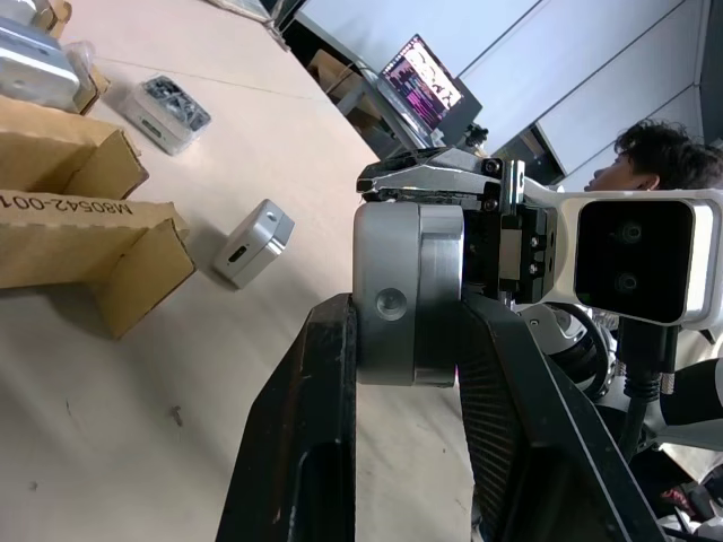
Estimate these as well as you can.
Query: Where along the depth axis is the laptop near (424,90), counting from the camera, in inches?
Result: 62.9
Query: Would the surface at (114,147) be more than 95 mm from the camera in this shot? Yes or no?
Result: Yes.
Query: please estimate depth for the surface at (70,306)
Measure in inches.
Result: 6.6
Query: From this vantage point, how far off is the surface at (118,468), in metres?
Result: 0.146
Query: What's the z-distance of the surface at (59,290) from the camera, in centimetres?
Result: 16.9
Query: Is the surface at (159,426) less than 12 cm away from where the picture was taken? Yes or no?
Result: No.
